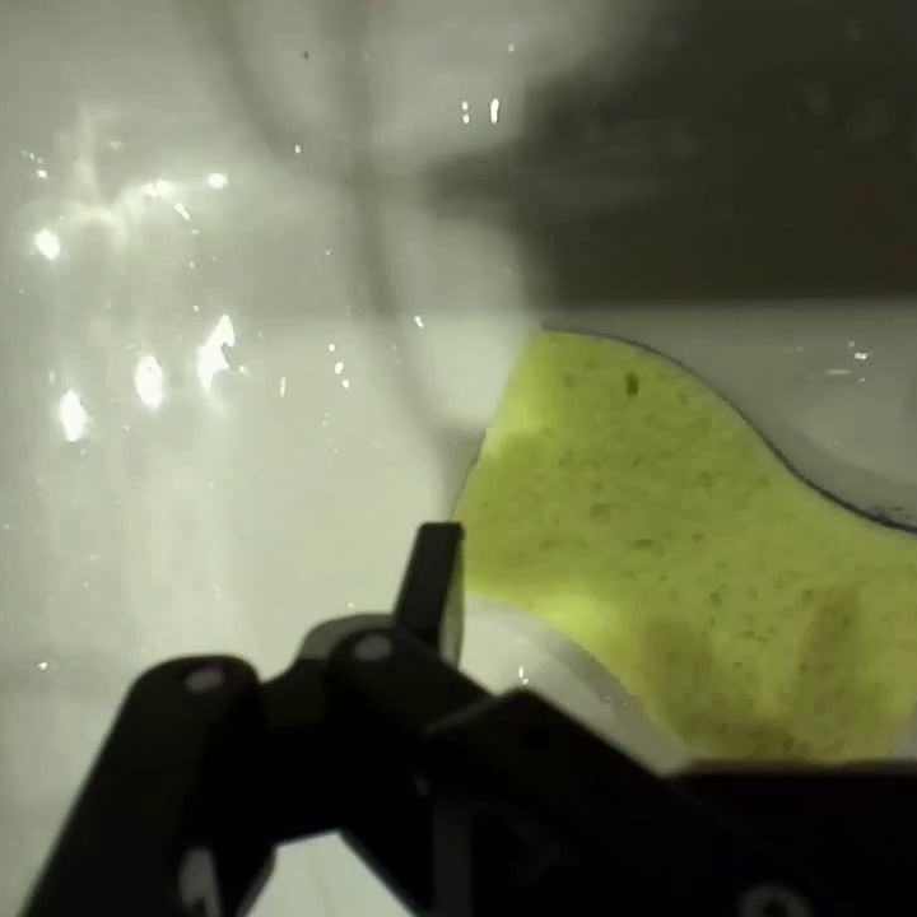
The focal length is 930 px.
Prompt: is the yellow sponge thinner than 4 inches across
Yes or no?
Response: Yes

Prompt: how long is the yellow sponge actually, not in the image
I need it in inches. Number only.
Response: 4.8

